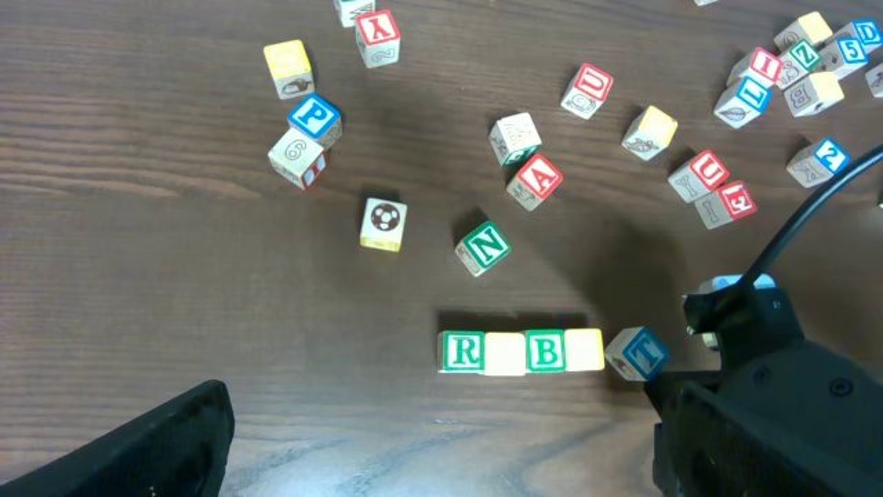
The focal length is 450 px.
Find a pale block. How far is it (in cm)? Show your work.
Location: (636, 352)
Opposite edges: (619, 372), (656, 337)
Span in pixels = √((656 − 619)² + (372 − 337)²) = 51 px
Physical span ≈ 3.9 cm
Distance = focal length × physical span / span in pixels = 450 × 3.9 / 51 = 34.4 cm
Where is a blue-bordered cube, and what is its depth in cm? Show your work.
Location: (313, 118)
Opposite edges: (298, 105), (338, 136)
Span in pixels = √((338 − 298)² + (136 − 105)²) = 51 px
Physical span ≈ 3.7 cm
Distance = focal length × physical span / span in pixels = 450 × 3.7 / 51 = 32.6 cm
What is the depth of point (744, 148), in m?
0.437
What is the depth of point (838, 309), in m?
0.410
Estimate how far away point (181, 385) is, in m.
0.309
